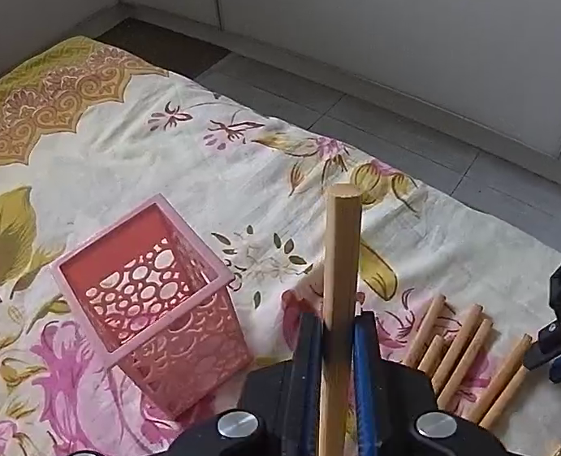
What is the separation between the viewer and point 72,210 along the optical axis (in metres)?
0.418

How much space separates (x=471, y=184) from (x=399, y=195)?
1.584 ft

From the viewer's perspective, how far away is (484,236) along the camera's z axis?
361 mm

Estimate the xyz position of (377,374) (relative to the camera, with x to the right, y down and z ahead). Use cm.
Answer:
(1.9, 3.0, 9.8)

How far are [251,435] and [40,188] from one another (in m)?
0.426

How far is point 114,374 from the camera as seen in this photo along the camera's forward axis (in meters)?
0.322

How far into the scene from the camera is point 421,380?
99mm

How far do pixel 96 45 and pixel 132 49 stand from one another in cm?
63.7

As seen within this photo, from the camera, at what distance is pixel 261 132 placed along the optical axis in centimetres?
46.4

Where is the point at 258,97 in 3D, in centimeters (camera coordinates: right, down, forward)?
(-4.8, -26.7, 100.8)

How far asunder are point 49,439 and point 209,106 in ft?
1.121

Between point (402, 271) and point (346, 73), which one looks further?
point (346, 73)

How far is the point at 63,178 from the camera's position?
44.2cm

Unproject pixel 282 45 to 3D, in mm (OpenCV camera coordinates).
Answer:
(-1, -360, 947)

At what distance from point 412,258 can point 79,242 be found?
0.266 meters

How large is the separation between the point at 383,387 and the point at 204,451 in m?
0.038

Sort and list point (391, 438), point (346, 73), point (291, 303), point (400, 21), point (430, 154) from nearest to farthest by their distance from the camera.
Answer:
point (391, 438), point (291, 303), point (400, 21), point (430, 154), point (346, 73)

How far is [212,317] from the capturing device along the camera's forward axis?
26.1 cm

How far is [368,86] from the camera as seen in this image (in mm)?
896

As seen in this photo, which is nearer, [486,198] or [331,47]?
[486,198]

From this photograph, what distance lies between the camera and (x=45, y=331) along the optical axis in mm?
345

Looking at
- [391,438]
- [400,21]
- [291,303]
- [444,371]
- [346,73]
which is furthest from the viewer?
[346,73]
